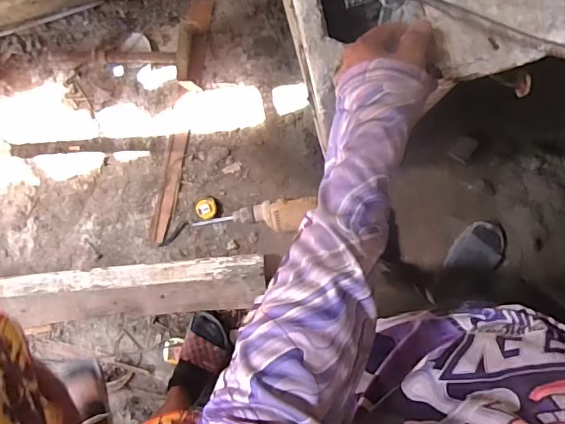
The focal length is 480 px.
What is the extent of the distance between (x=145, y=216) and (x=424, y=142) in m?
0.721

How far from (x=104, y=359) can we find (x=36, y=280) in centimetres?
26.7

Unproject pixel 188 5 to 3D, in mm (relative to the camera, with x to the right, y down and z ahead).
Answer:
(-245, -535, 1221)

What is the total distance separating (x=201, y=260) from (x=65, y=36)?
2.268ft

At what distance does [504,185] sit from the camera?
1.173 m

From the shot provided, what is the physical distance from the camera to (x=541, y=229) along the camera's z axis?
3.765 feet

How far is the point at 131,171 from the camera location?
1.235 m

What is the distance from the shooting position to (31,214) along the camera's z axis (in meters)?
1.249

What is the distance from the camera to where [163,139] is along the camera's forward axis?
122.6 cm

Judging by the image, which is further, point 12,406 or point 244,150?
point 244,150

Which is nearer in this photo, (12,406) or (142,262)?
(12,406)

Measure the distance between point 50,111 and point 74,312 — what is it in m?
0.541

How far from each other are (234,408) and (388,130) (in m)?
0.205

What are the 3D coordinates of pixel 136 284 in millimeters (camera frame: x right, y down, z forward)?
(-365, 179, 1182)

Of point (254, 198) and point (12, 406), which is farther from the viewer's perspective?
point (254, 198)

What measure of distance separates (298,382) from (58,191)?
3.784 ft

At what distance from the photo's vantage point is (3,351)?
2.200 feet

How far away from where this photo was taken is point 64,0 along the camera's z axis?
1.173 metres

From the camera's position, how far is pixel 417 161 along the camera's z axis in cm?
120.1

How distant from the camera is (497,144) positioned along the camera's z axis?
1161 mm

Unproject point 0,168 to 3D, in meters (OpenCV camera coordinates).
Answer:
(-0.757, -0.117, 1.239)
